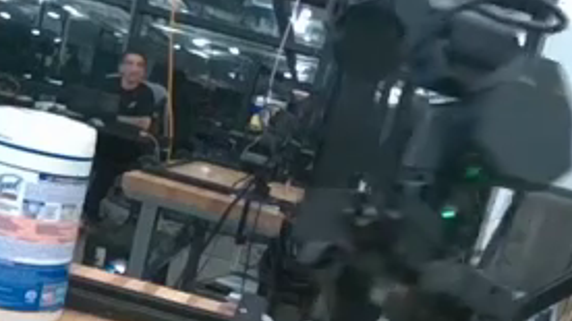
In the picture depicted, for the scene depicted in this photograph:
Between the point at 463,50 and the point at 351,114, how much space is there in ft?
0.826

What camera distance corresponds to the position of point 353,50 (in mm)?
735

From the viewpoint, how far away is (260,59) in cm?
498.7

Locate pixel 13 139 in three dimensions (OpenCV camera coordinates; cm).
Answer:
(-26.4, -1.9, 64.9)

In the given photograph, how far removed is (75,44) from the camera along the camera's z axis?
4.923 metres

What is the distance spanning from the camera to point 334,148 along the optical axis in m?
0.732

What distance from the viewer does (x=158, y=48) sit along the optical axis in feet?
16.287

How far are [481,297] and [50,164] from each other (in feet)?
1.429

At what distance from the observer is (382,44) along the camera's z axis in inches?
29.33

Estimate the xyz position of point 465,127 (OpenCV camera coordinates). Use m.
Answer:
(0.114, -0.020, 0.438)

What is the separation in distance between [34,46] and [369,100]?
463.7 centimetres

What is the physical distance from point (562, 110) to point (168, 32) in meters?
4.751

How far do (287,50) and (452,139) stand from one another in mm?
4589

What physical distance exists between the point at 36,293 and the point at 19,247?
51 millimetres

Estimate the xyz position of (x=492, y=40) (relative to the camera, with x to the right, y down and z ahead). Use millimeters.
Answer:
(146, -84, 496)

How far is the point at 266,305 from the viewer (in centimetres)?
77.9

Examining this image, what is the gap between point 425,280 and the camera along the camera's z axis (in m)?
0.421

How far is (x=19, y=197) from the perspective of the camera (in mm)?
646
